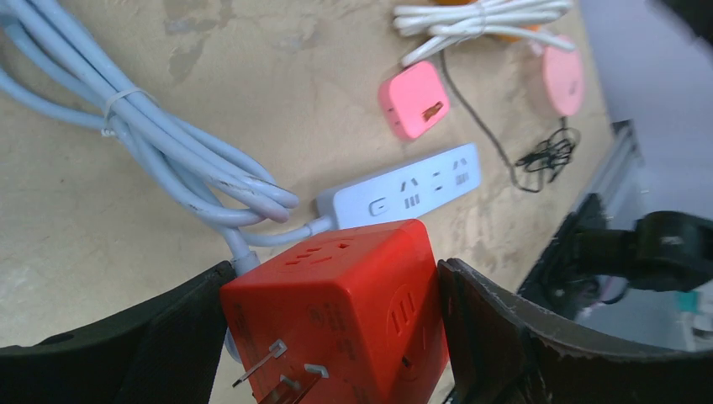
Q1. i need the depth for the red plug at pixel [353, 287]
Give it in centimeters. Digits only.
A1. 9.7

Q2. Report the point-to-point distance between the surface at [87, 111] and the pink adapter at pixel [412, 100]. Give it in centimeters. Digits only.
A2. 23.1

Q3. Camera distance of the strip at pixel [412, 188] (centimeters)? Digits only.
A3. 29.4

